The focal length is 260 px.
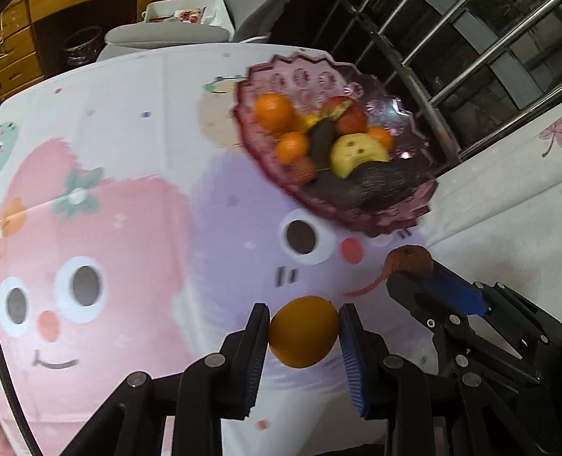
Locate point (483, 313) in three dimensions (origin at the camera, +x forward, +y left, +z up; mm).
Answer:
(124, -127, -52)

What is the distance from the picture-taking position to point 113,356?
0.201 metres

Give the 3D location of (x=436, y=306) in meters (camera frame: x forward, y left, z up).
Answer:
(0.118, -0.082, -0.041)

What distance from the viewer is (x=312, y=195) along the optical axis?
26.3 cm

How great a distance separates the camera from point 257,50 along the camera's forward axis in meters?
0.393

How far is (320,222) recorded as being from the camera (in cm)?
31.3

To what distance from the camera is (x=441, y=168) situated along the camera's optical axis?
0.408m

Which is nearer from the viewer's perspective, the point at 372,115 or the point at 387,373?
the point at 387,373

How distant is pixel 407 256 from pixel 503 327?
0.085 meters

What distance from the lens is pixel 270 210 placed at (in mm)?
300

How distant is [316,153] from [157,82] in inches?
10.16

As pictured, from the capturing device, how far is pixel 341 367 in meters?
0.261

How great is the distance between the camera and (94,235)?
0.233 meters

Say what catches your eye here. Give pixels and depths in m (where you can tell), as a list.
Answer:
- grey chair [181, 33]
- purple glass bowl [390, 220]
- metal railing [473, 41]
- cartoon tablecloth [129, 160]: 0.270 m
- white bedcover [536, 168]

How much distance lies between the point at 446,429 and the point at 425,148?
0.368 metres

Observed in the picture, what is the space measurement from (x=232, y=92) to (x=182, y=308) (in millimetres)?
296

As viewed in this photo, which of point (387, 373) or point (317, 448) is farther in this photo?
point (317, 448)

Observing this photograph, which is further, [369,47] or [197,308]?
[369,47]
